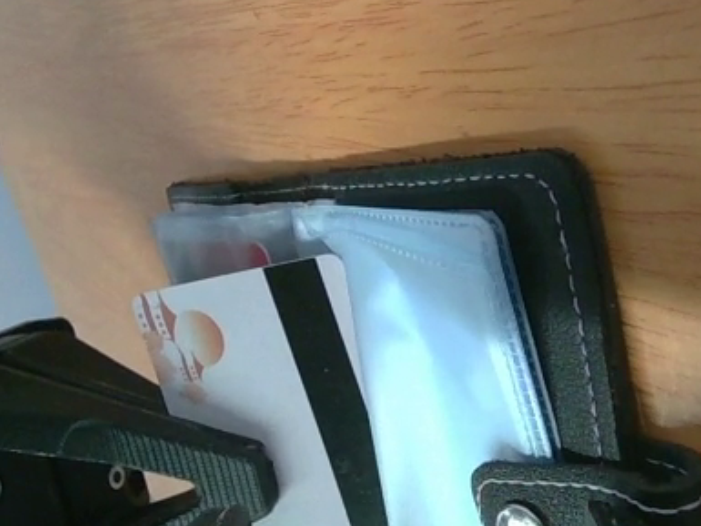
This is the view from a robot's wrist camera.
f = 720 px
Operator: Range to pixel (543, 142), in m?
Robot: 0.089
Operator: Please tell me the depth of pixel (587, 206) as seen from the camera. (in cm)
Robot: 8.5
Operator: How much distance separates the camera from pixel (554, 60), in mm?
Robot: 84
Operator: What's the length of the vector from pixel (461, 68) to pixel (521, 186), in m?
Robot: 0.019
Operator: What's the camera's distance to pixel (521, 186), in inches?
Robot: 3.6
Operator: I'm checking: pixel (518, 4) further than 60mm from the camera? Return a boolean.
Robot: True
